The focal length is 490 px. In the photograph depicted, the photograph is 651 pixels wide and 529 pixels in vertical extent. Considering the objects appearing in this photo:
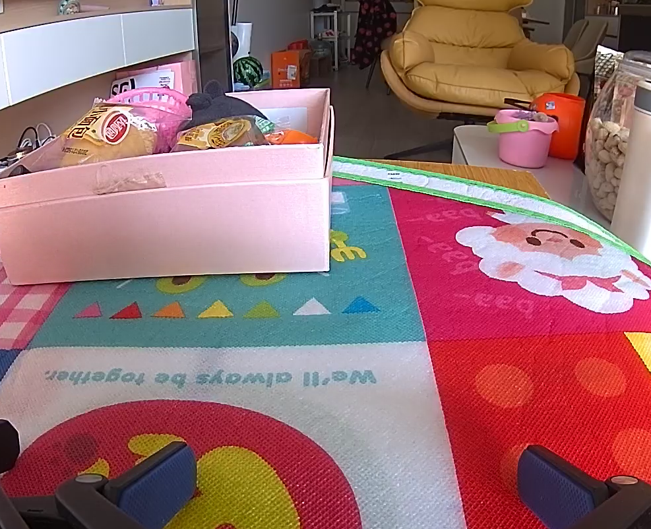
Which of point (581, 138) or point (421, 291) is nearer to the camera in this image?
point (421, 291)

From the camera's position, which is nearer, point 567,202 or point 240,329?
point 240,329

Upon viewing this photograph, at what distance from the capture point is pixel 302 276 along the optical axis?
0.252m

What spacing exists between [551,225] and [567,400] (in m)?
0.171

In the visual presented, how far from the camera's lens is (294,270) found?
0.251 meters

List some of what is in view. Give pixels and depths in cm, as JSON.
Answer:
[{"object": "colourful mat", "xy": [415, 363], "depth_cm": 18.8}]

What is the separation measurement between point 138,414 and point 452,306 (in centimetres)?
14.4

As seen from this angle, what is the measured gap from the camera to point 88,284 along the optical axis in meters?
0.254

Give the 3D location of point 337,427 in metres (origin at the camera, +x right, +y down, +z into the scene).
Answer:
(0.004, 0.055, 0.160)

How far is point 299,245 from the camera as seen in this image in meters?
0.244

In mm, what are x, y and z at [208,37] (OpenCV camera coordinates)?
(-560, -1086, 2126)

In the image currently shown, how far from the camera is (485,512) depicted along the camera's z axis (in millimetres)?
126

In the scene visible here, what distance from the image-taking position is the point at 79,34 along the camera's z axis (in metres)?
1.230

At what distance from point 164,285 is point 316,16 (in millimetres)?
5530

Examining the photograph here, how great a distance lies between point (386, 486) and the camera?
0.451ft

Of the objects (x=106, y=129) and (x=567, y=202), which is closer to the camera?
(x=106, y=129)

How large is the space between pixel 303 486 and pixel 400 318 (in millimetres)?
97

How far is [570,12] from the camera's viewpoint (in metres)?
4.092
